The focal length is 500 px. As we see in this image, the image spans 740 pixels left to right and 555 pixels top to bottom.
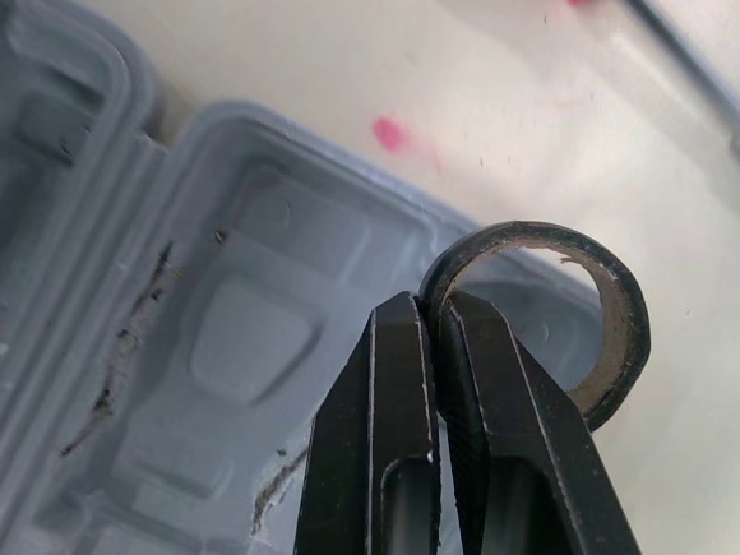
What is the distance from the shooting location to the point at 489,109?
5.31 inches

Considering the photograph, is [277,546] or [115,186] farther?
[277,546]

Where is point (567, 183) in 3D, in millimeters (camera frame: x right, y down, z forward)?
(55, -26, 137)

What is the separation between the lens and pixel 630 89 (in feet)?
0.438

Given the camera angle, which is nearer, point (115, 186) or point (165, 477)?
point (115, 186)

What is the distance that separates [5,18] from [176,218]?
2.29 inches

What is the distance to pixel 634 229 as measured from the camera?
138mm

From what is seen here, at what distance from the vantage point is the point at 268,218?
0.427 ft

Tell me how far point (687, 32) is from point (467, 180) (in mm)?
70

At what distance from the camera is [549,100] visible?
0.134m

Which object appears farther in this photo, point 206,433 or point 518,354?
point 206,433

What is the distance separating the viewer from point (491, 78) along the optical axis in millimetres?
134

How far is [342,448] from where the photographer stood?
0.061 m

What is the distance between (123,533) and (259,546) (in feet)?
0.122

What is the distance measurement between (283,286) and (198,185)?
1.35 inches

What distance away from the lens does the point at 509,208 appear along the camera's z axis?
13.7 cm

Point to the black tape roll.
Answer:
[597,306]

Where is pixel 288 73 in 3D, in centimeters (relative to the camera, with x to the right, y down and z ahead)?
(-2.2, -5.5, 13.4)
